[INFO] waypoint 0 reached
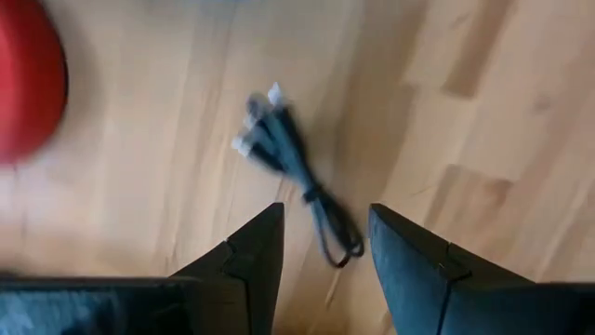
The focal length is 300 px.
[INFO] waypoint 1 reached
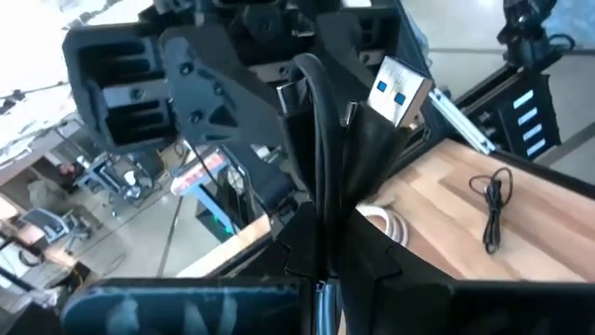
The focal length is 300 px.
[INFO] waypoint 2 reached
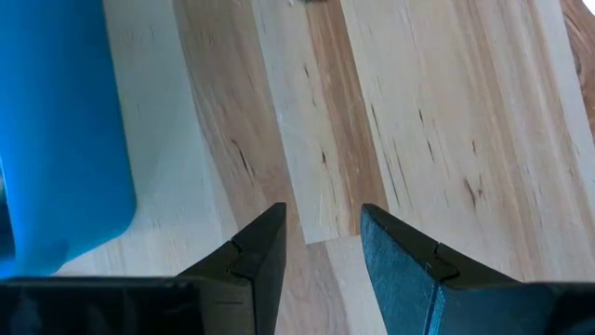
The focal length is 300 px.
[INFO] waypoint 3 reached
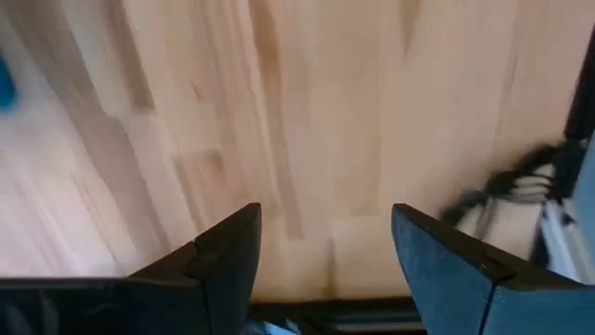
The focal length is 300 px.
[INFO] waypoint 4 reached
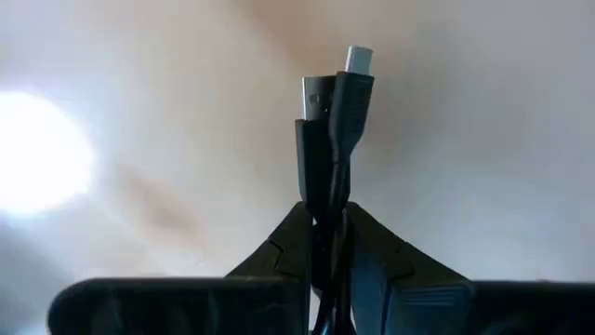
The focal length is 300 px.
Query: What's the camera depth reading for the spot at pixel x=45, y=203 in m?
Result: Approx. 0.141 m
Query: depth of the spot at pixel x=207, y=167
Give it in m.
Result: Approx. 0.122 m
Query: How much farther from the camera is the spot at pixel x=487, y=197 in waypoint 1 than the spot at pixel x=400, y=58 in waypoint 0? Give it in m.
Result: 0.266 m
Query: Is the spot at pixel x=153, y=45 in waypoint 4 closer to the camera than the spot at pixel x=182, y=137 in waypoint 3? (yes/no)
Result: Yes
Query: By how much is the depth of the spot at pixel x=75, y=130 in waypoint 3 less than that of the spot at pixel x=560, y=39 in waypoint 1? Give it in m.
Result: 0.362 m
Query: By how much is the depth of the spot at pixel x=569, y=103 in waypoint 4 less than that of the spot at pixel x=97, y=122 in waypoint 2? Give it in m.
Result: 0.059 m
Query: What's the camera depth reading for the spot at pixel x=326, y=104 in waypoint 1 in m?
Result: Approx. 0.091 m
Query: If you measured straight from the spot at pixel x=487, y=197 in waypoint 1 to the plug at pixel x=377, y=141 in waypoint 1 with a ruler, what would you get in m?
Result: Approx. 0.445 m
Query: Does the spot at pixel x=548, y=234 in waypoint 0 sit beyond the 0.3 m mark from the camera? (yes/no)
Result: No
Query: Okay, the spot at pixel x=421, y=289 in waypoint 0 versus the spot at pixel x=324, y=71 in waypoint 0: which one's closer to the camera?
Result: The spot at pixel x=421, y=289 in waypoint 0
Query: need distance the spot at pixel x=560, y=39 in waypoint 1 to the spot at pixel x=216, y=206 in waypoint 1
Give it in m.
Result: Approx. 1.517 m
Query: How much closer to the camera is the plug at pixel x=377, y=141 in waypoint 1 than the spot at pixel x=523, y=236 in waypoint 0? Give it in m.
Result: 0.108 m
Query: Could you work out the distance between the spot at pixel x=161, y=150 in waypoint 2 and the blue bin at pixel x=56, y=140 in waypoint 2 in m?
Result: Approx. 0.051 m
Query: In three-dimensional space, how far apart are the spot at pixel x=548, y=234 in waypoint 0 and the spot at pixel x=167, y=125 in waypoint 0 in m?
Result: Approx. 0.262 m
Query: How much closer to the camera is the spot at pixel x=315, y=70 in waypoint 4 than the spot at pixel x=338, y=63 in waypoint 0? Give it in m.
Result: 0.083 m
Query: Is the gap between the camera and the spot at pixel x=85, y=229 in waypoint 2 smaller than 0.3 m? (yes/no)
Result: Yes
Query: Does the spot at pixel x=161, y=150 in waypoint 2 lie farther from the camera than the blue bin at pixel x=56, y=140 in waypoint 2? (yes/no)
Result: Yes
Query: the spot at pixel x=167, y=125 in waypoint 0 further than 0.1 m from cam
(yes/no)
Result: Yes
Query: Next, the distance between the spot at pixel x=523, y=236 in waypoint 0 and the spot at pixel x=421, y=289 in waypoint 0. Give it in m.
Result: Approx. 0.178 m
